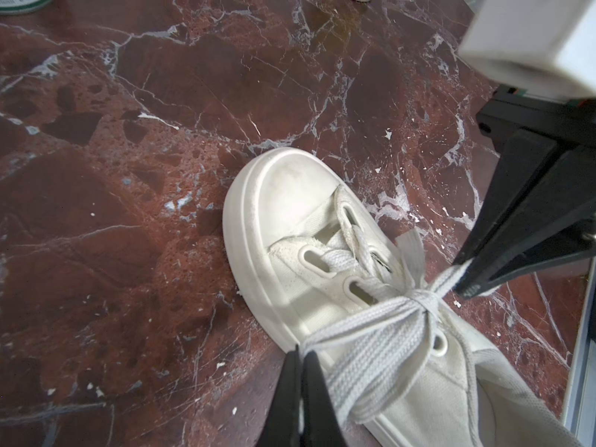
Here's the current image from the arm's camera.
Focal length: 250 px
Q: How far off is the point at 100,35 from whoever took this picture in inches?
A: 7.6 inches
Q: The point at 333,326 further away than the point at 162,173?
A: no
Q: Give me the direct distance from the point at 12,99 to the point at 113,356. In inches, please.
A: 6.4 inches
Q: Estimate the camera's range to the point at 237,237. In inches, please.
A: 6.0 inches
Q: Is the point at 113,356 more distant from the camera than 3 inches?
A: yes
